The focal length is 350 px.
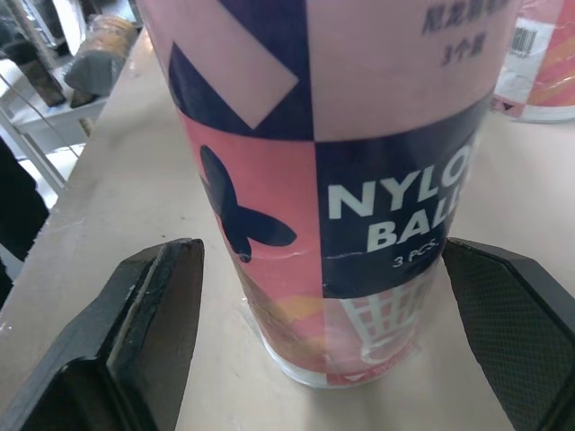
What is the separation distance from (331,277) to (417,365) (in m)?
0.062

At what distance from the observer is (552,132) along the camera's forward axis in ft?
0.620

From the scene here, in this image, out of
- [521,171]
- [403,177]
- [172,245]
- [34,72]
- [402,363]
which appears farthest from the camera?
[34,72]

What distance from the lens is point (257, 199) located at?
62mm

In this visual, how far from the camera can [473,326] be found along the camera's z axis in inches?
3.29

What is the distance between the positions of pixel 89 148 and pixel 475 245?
239 millimetres

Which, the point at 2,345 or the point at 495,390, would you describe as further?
the point at 2,345

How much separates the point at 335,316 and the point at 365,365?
0.031 meters

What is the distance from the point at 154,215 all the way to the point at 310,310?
124 mm

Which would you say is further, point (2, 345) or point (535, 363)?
point (2, 345)

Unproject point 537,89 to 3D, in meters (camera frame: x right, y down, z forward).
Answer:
(0.133, -0.068, 0.187)

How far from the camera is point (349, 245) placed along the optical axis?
65mm

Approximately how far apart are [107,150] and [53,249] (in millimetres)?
85

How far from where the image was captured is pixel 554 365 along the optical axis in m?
0.060

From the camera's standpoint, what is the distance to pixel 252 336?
0.126 meters

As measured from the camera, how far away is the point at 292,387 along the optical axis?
11.2 cm

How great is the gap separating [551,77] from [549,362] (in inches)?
6.99

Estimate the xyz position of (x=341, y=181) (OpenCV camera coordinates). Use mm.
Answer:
(8, -6, 57)

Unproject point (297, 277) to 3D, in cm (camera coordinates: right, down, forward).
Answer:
(0.2, 1.3, 7.2)

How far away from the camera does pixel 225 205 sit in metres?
0.066

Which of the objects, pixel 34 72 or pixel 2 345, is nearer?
pixel 2 345

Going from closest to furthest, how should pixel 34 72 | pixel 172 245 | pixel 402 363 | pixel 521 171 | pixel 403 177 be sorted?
pixel 403 177 → pixel 172 245 → pixel 402 363 → pixel 521 171 → pixel 34 72

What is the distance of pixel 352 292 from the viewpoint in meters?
0.075
